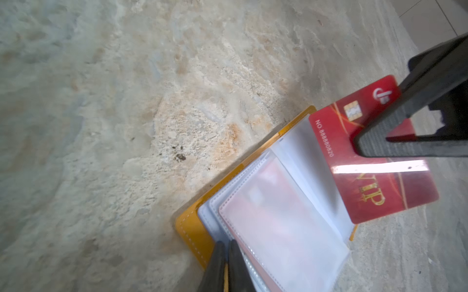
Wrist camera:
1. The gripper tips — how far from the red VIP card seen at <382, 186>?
The red VIP card seen at <382, 186> is 115 millimetres away.
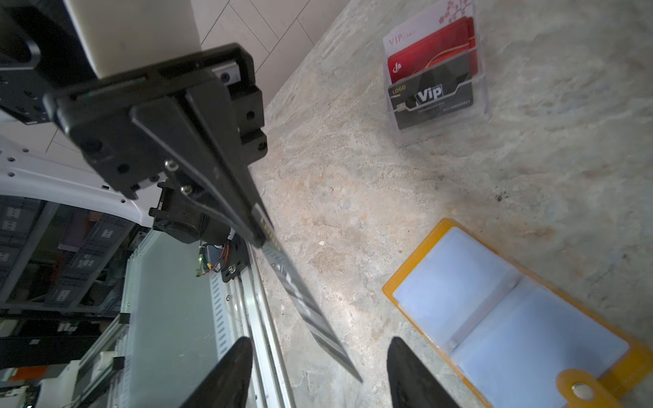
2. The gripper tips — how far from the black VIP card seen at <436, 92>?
The black VIP card seen at <436, 92> is 301 millimetres away.
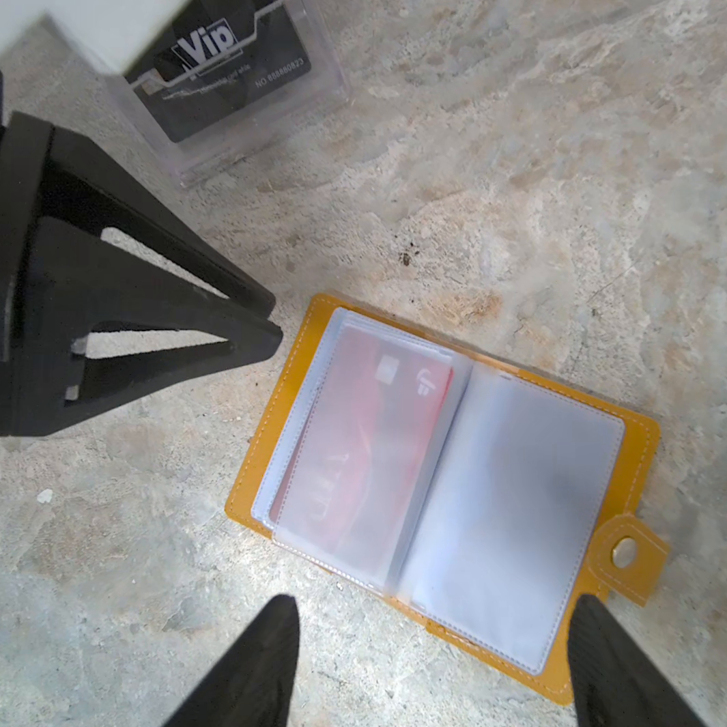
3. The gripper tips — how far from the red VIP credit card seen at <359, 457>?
The red VIP credit card seen at <359, 457> is 103 millimetres away.
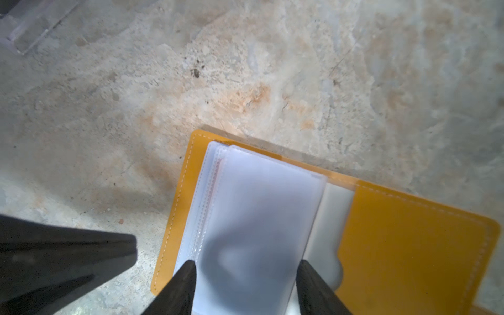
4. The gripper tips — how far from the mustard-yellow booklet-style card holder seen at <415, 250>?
The mustard-yellow booklet-style card holder seen at <415, 250> is 102 millimetres away.
